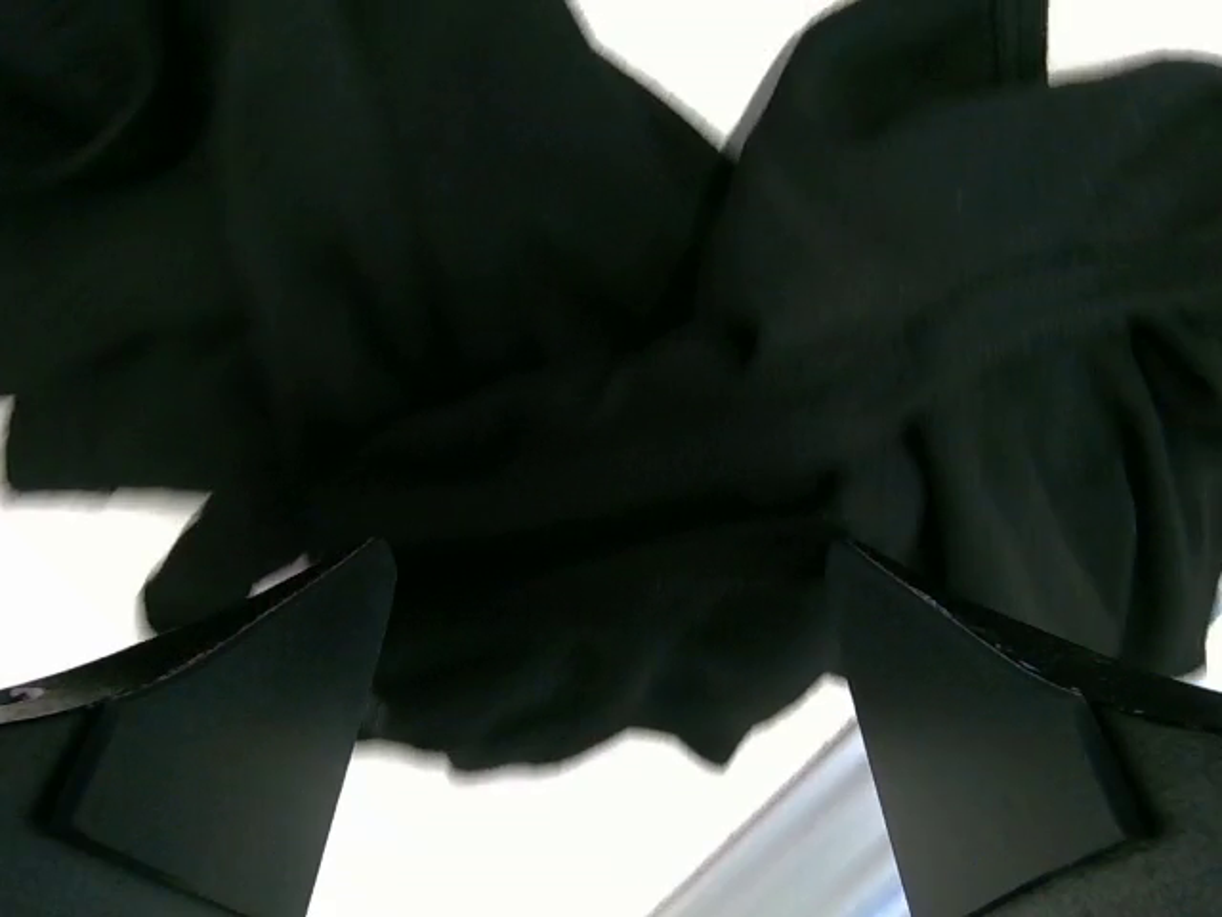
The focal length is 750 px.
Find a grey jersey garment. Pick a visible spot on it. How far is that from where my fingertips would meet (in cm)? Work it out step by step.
Where the fingertips would meet: pixel (608, 556), depth ≈ 14.9 cm
Grey jersey garment: pixel (358, 268), depth ≈ 14.6 cm
Ahead = object depth - fingertip depth = 14.6 - 14.9 = -0.3 cm
Right of the fingertips ≈ -4.9 cm
Down from the fingertips ≈ -5.6 cm
Distance = sqrt(ahead^2 + right^2 + down^2) = sqrt((-0.3)^2 + (-4.9)^2 + (-5.6)^2) = 7.4 cm
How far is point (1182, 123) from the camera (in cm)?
15.1
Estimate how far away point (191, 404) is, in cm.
16.7
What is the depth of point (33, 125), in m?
0.139
